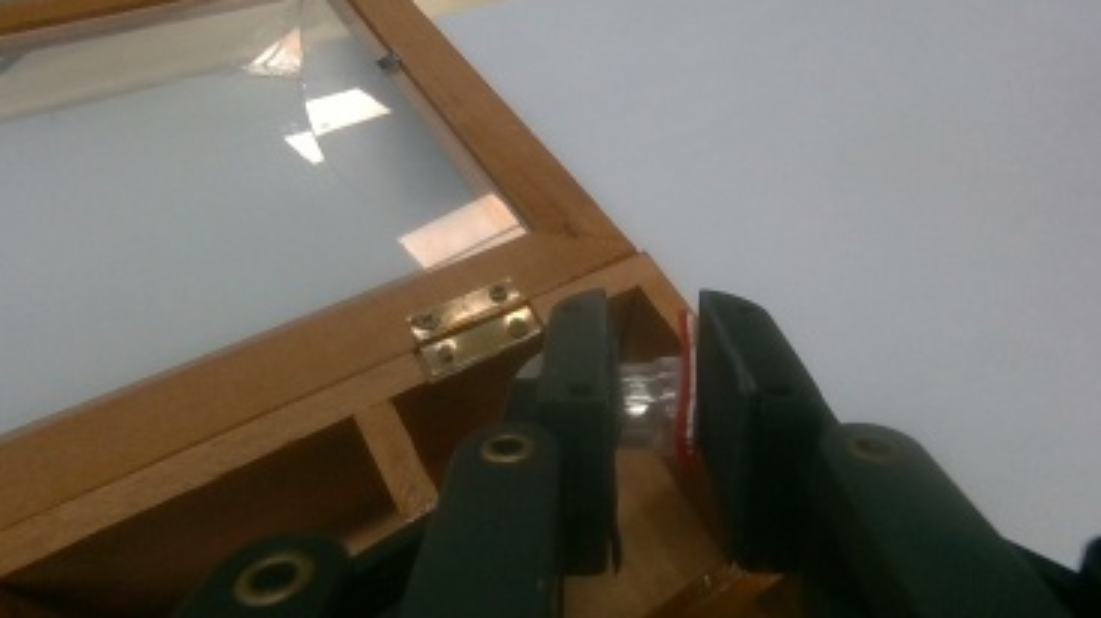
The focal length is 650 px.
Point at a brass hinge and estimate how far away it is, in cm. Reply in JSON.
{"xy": [481, 322], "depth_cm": 13.5}
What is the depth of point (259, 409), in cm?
11.9
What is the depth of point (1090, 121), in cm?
27.7
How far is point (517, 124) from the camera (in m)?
0.18
